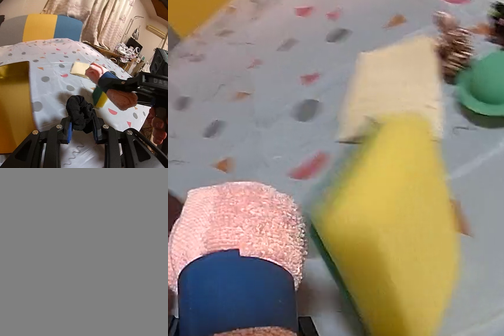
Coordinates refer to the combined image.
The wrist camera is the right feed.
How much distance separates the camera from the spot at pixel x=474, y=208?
I'd estimate 0.216 m.

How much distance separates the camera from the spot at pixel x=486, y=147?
I'd estimate 0.241 m.

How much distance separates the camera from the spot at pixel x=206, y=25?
I'd estimate 0.872 m.

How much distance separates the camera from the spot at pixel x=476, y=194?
I'd estimate 0.222 m.

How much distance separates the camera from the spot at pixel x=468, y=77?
I'd estimate 0.264 m.

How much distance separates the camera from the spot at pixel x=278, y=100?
I'd estimate 0.398 m.

